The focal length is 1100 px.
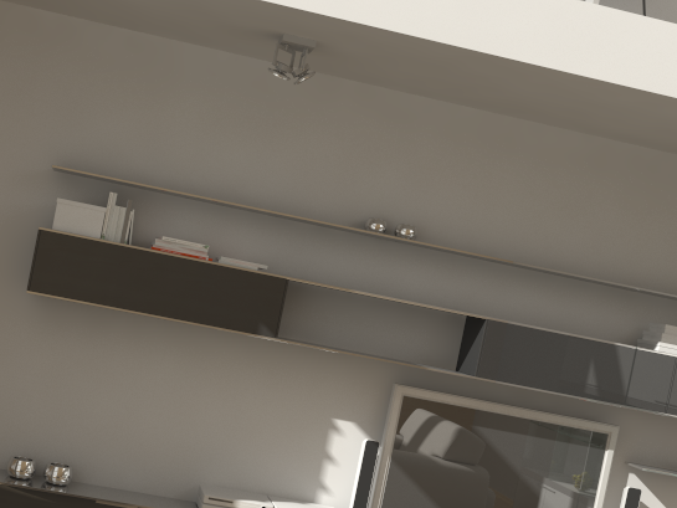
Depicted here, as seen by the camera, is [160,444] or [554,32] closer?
[554,32]

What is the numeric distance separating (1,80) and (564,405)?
130 inches

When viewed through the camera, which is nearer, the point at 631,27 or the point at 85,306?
the point at 631,27

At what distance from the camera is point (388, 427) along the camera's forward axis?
18.3 ft

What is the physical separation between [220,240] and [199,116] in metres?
0.62

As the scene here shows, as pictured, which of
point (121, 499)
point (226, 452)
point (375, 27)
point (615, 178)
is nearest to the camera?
point (375, 27)

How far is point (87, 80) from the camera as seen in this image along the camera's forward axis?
211 inches

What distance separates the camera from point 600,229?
5.92 m

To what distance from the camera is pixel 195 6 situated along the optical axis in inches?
186

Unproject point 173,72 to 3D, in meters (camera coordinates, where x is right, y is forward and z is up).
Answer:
(-0.82, 5.45, 0.89)

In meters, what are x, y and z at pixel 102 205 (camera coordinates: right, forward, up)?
(-1.16, 5.37, 0.24)

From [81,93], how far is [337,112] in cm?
128

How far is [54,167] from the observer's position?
512cm

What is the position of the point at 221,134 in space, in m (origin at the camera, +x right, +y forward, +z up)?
(-0.58, 5.50, 0.59)

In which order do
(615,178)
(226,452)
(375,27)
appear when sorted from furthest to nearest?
1. (615,178)
2. (226,452)
3. (375,27)

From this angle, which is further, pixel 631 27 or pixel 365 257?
pixel 365 257

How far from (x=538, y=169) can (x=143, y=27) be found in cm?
214

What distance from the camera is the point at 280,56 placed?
5.39m

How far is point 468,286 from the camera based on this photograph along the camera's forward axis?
577cm

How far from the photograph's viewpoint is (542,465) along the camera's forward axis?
18.9 feet

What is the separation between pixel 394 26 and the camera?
14.9 ft

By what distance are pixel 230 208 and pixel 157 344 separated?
0.77 metres

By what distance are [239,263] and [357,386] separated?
94 cm
